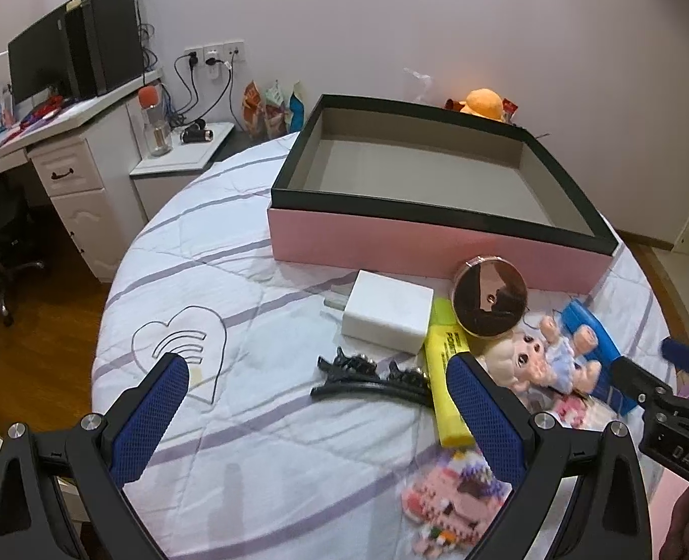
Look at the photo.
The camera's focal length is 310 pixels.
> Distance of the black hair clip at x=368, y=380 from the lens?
Somewhere near 16.0 centimetres.
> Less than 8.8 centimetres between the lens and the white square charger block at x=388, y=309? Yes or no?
No
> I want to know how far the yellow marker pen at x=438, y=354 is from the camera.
About 16.1 centimetres.
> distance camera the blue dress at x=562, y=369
About 13.5 centimetres from the camera.
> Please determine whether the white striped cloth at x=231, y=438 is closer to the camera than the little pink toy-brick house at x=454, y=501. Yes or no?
No
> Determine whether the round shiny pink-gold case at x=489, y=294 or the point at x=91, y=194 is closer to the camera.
The round shiny pink-gold case at x=489, y=294 is nearer.
